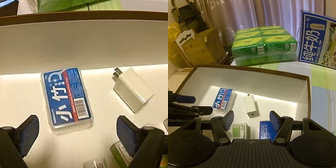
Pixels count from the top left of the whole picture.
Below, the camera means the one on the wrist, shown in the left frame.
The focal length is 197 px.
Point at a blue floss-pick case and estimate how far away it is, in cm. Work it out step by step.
Pixel: (67, 100)
Endpoints: (46, 103), (87, 95)
Apparent span = √((87 − 46)² + (103 − 95)²) = 42 px
Physical span ≈ 5.3 cm
Distance = focal length × physical span ÷ apparent span = 197 × 5.3 ÷ 42 = 24.9 cm
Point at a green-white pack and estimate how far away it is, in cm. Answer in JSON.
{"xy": [119, 154], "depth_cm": 23.1}
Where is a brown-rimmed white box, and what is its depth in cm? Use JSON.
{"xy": [93, 17], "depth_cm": 21.9}
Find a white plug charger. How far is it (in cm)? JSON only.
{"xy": [133, 92], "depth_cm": 25.3}
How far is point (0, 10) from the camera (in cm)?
148.1
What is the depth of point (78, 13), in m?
0.214
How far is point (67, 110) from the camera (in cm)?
23.9
